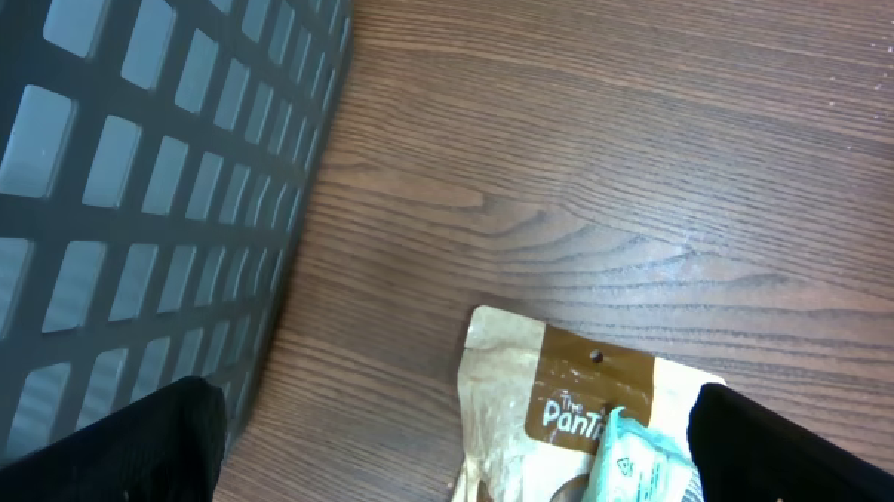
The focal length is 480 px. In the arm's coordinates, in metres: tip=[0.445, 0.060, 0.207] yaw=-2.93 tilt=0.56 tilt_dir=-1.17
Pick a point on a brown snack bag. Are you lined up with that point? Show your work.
Brown snack bag: pixel (546, 378)
Going straight down, the gripper lands at: (486, 323)
Offset right in the picture: about 0.034 m
Offset up in the picture: about -0.029 m
Picture right, in the arm's axes = (cos(yaw), sin(yaw)) = (cos(-2.93), sin(-2.93)) = (-0.978, -0.210)
Picture up, in the arm's axes = (-sin(yaw), cos(yaw)) = (0.210, -0.978)
Move = offset right * picture right + offset up * picture up = 0.034 * (-0.978, -0.210) + (-0.029) * (0.210, -0.978) = (-0.039, 0.021) m
Target = tip + move = (0.445, 0.060) + (-0.039, 0.021) = (0.406, 0.081) m
Length of the move = sqrt((-0.039)^2 + 0.021^2) = 0.044 m
Lined up (within 0.02 m)? 0.044 >= 0.02, so no
